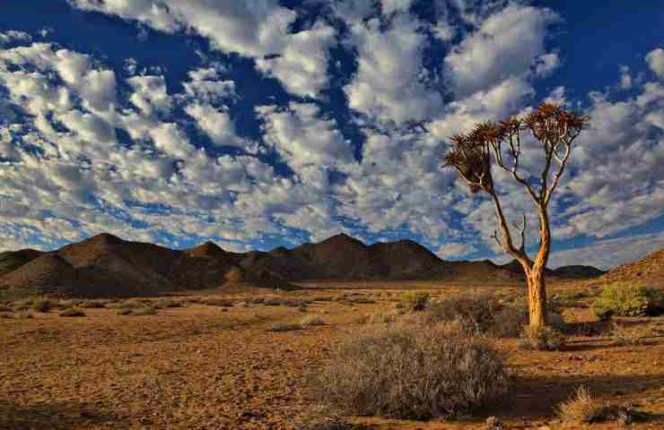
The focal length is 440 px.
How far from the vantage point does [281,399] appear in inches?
299

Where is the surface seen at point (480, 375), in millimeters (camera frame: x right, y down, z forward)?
(2209, 2395, 6488)

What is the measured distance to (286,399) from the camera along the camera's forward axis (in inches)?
299

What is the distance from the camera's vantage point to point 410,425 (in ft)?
19.4

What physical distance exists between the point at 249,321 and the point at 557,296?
2162 cm

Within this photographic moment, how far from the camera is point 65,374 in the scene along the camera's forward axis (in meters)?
9.56

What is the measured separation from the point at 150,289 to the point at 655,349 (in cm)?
7165

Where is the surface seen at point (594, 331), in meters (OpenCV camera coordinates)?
(8.10, 3.62, 13.47)

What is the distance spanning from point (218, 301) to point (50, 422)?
115ft

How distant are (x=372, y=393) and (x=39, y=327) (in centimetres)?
1694

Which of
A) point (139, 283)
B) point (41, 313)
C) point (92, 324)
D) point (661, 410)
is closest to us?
point (661, 410)

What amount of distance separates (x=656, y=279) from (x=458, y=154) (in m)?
28.1

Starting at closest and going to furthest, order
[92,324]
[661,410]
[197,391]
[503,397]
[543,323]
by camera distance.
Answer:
[661,410]
[503,397]
[197,391]
[543,323]
[92,324]

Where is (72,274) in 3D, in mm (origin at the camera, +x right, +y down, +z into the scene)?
(-36061, 8283, 60562)

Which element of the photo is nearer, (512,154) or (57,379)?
(57,379)

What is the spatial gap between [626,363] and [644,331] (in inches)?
178

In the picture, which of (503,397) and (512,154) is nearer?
(503,397)

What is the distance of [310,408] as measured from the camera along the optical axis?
6656mm

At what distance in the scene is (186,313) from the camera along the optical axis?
26.4 metres

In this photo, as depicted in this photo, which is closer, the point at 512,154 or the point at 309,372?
the point at 309,372

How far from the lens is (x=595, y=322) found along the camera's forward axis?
49.6 ft

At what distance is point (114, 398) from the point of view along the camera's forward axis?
297 inches

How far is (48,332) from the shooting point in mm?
16391
